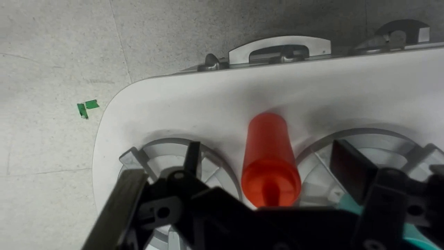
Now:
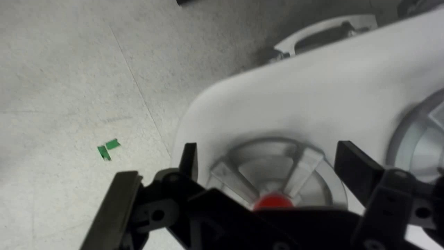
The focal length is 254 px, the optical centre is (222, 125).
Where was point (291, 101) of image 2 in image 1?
[206, 111]
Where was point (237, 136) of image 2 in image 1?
[156, 131]
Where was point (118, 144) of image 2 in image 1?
[97, 106]
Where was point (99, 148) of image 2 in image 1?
[78, 105]
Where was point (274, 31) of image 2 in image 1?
[265, 28]
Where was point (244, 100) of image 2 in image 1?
[165, 100]
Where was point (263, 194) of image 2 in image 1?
hidden
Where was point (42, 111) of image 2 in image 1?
[30, 58]
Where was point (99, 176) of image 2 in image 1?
[75, 132]
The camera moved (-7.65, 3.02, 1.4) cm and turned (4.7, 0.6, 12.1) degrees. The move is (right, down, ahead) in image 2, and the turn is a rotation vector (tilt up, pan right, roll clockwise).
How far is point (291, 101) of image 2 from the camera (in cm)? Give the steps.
Match in image 1: (206, 111)
Lens distortion: small
Corrected for the turn = (206, 111) rotated by (-4.7, -0.6, -12.1) degrees = (203, 136)
Parallax in x = 203 - 291 = -88 px
Pixels from centre = 203 - 222 = -19 px
Depth = (focal length · move right - pixels from centre · move ahead) / parallax = (254 · (-7.65) - (-19) · 1.4) / (-88) = (-1943.1 - (-26.6)) / (-88) = -1916.5 / (-88) = 21.8 cm
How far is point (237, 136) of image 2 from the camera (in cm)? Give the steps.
Match in image 1: (156, 131)
Lens distortion: small
Corrected for the turn = (156, 131) rotated by (-4.7, -0.6, -12.1) degrees = (158, 166)
Parallax in x = 158 - 237 = -79 px
Pixels from centre = 158 - 222 = -64 px
Depth = (focal length · move right - pixels from centre · move ahead) / parallax = (254 · (-7.65) - (-64) · 1.4) / (-79) = (-1943.1 - (-89.6)) / (-79) = -1853.5 / (-79) = 23.5 cm
